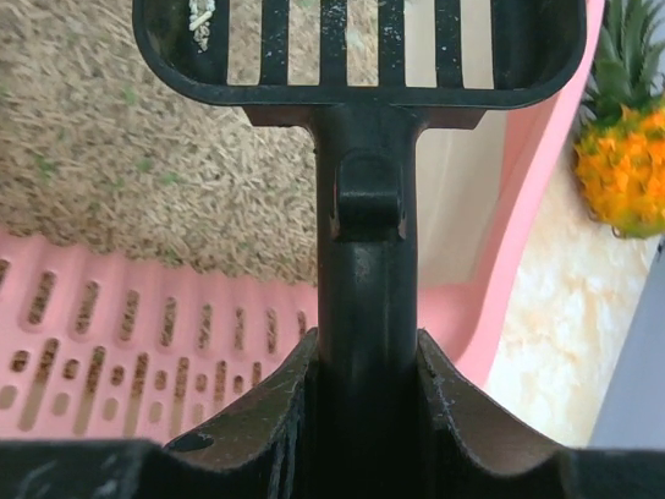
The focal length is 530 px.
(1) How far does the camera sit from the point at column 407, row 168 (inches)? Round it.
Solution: 4 in.
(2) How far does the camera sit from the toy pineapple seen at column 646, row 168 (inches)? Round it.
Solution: 14 in.
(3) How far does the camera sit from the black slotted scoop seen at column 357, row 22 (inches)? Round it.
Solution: 5 in.
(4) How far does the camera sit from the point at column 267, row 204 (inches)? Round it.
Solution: 11 in.
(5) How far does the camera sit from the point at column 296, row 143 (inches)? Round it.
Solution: 11 in.
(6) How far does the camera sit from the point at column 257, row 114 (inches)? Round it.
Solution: 5 in.
